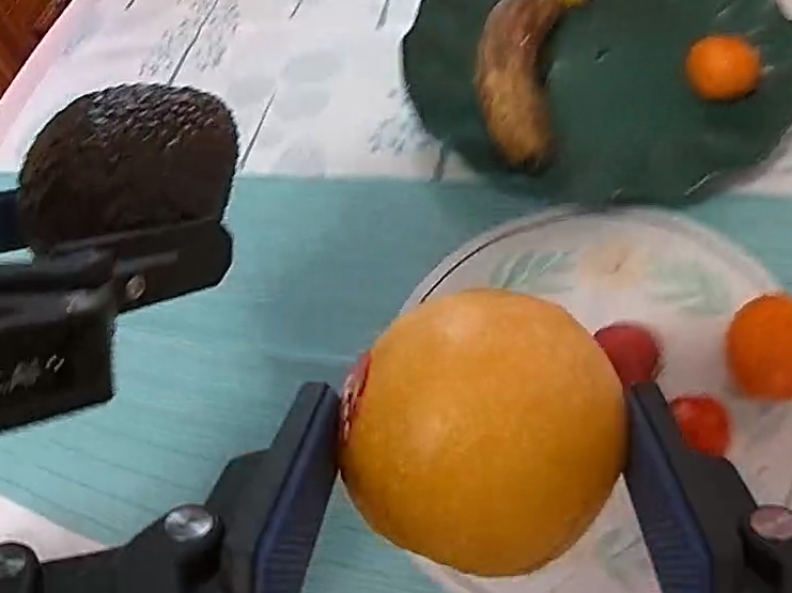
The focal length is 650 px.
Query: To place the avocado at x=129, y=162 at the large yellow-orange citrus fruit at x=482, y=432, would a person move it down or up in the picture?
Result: down
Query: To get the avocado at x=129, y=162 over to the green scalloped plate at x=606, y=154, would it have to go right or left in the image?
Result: right
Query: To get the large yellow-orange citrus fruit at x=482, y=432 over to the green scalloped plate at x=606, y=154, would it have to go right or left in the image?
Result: right
